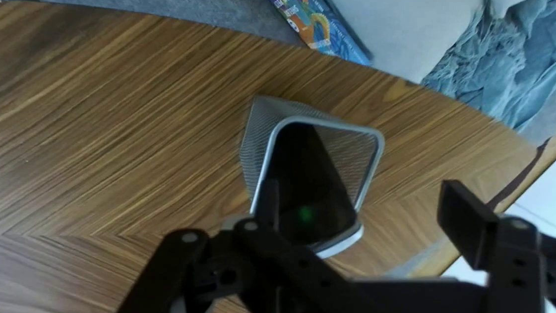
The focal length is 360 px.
Tell me if the colourful box at (319, 23) is nearer to the camera than 0.5 meters. Answer in JSON.
Answer:
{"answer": false}
Tell me if pixel (530, 108) is nearer to the camera than 0.8 meters. Answer in JSON.
Answer:
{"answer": false}
Tell me if pixel (555, 70) is nearer to the camera than 0.8 meters. Answer in JSON.
Answer:
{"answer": false}
Tell me if pixel (216, 20) is nearer to the camera than 1.1 meters. Answer in JSON.
Answer:
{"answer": true}
Tell me if pixel (279, 294) is nearer to the camera than 0.2 meters. Answer in JSON.
Answer:
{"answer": true}
Tell me if pixel (318, 37) is nearer to the camera than 0.3 meters. Answer in JSON.
Answer:
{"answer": false}
distance from camera to pixel (397, 263), in meters? Answer in JSON.
Answer:
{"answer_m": 0.566}
